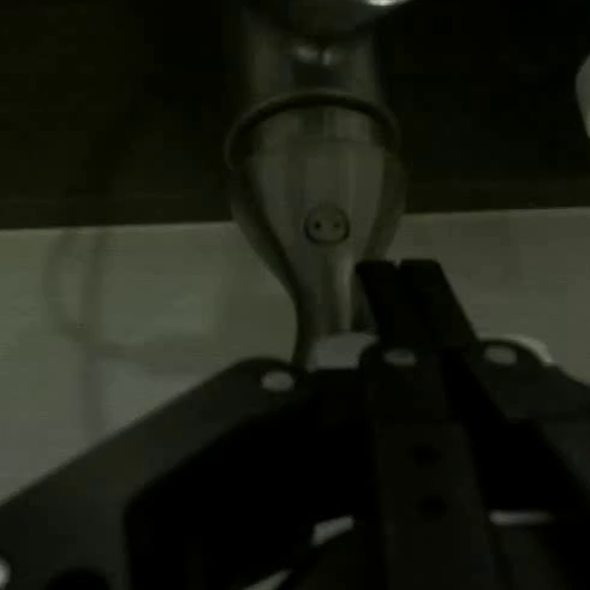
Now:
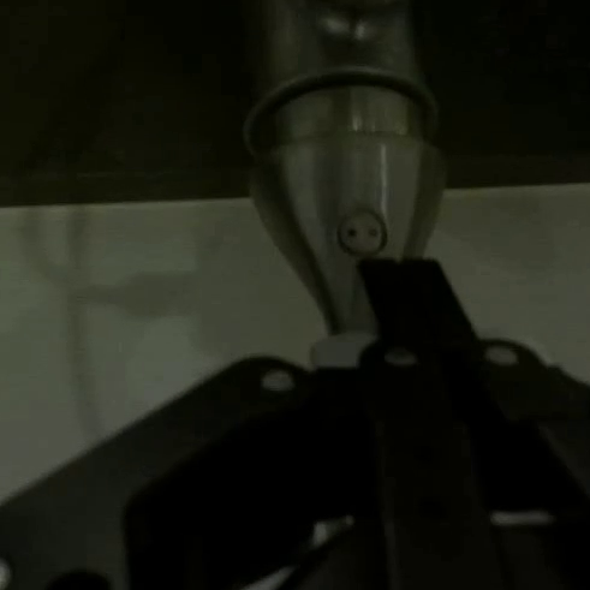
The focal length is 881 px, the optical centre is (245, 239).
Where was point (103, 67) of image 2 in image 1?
[103, 101]
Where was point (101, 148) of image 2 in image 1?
[100, 175]
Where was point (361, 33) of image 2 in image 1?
[327, 59]
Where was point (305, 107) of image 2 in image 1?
[278, 124]
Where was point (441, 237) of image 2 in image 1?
[418, 258]
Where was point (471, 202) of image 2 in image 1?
[446, 226]
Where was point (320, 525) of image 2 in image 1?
on the gripper
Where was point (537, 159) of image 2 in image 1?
[506, 185]
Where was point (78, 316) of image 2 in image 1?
[76, 331]
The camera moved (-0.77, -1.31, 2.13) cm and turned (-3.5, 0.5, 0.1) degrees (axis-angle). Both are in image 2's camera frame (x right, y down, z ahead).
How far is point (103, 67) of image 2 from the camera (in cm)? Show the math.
Same point in image 1: (103, 101)
Lens distortion: small
Corrected for the turn = (103, 101) rotated by (3.5, -0.5, -0.1) degrees = (93, 45)
Disparity in y = 45 − 67 = -22 px
Pixels from centre = 45 − 239 = -194 px
Depth = (focal length × move down − pixels from centre × move ahead) / disparity = (881 × (-1.31) − (-194) × 2.13) / (-22) = (-1154.11 − (-413.22)) / (-22) = -740.89 / (-22) = 33.7 cm
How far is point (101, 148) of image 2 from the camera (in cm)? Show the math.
Same point in image 1: (100, 175)
Lens distortion: small
Corrected for the turn = (100, 175) rotated by (3.5, -0.5, -0.1) degrees = (91, 121)
Disparity in y = 121 − 148 = -27 px
Pixels from centre = 121 − 239 = -118 px
Depth = (focal length × move down − pixels from centre × move ahead) / disparity = (881 × (-1.31) − (-118) × 2.13) / (-27) = (-1154.11 − (-251.34)) / (-27) = -902.77 / (-27) = 33.4 cm
